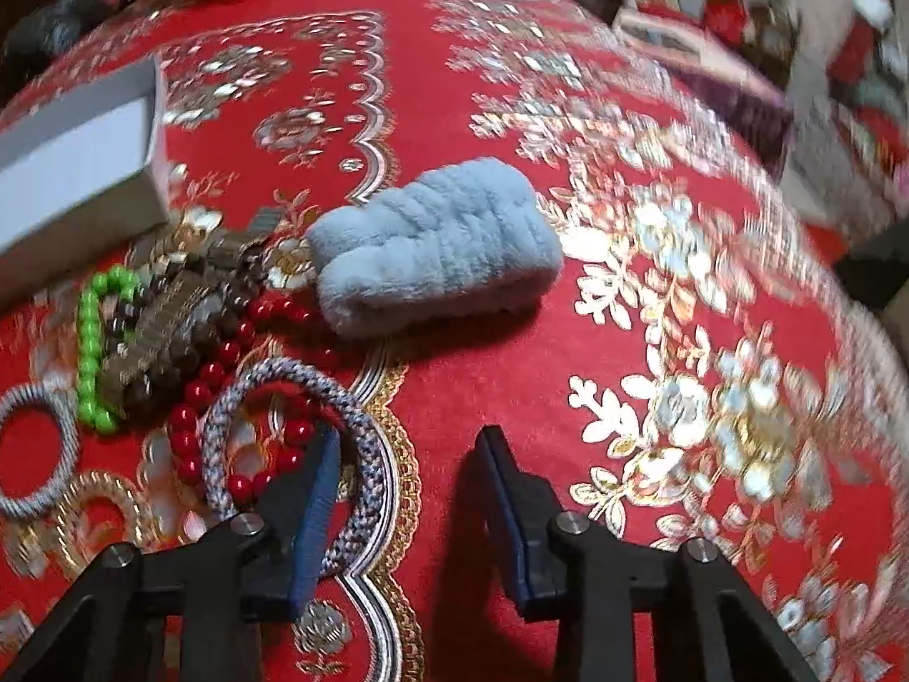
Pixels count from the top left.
Query: Which way, left or right, should the white box at (75,178) be dragged across the image to reach the fluffy pale blue scrunchie at (452,243)?
Result: right
Query: Can you confirm whether the fluffy pale blue scrunchie at (452,243) is wider than 2.3 centimeters?
Result: yes
